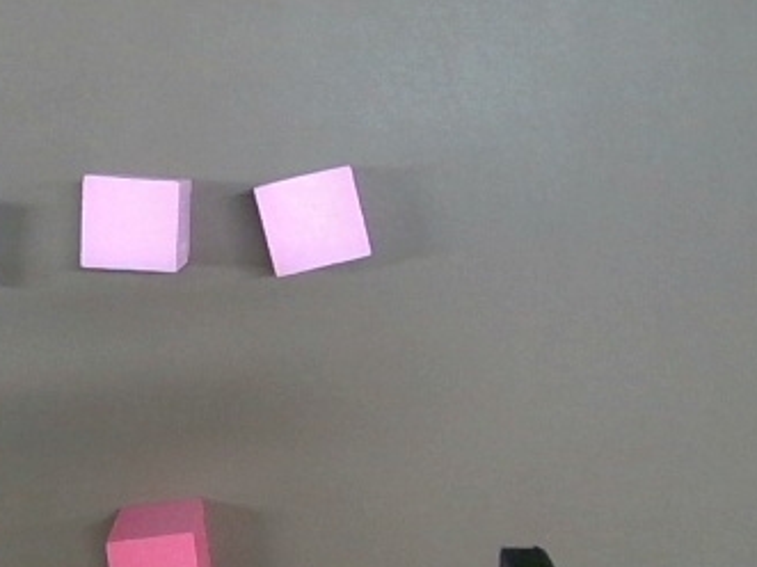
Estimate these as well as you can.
- What lateral correction lines the TCP up with the pink block at x=312, y=216 (cm)? Answer in JSON. Count right as positive.
- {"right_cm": 2.2}
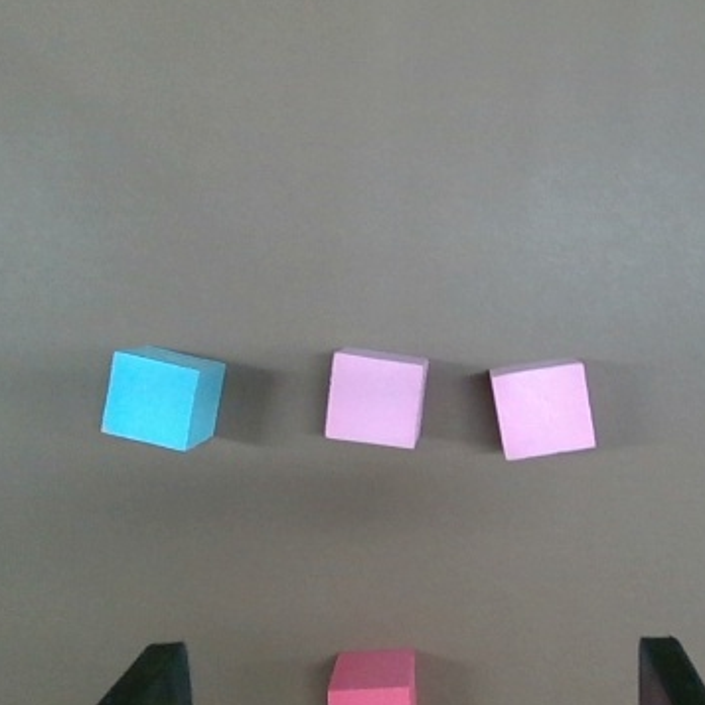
- What lateral correction lines the TCP up with the pink block at x=372, y=696 (cm)? Answer in JSON. Use signs: + is right.
- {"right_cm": -5.3}
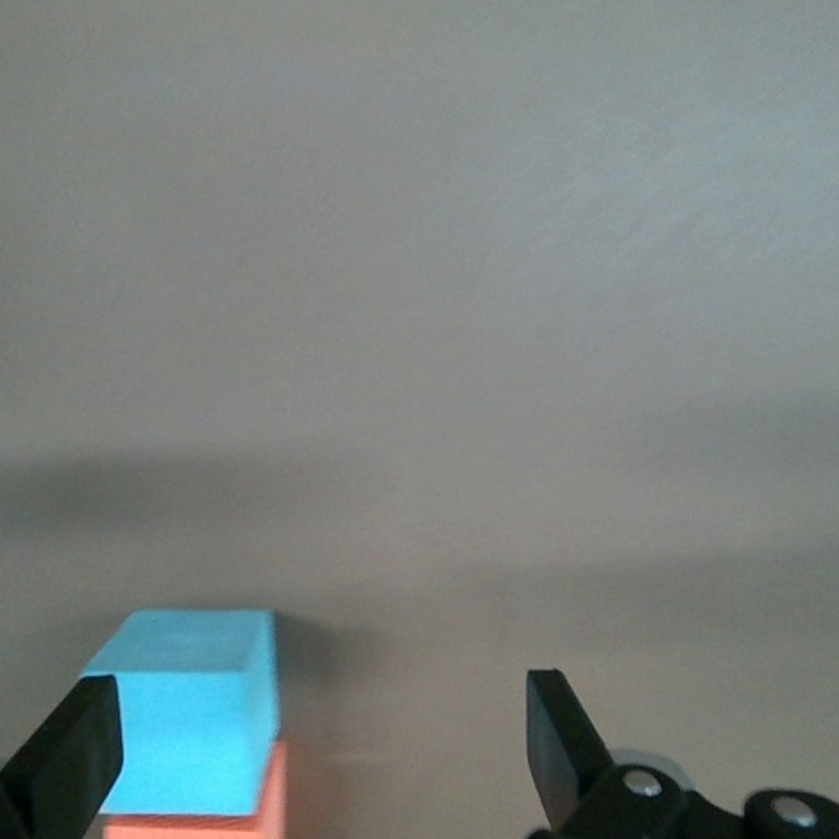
- What lateral correction lines the TCP up with the light blue block (cm)? Answer in JSON. Positive means right.
- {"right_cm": -5.2}
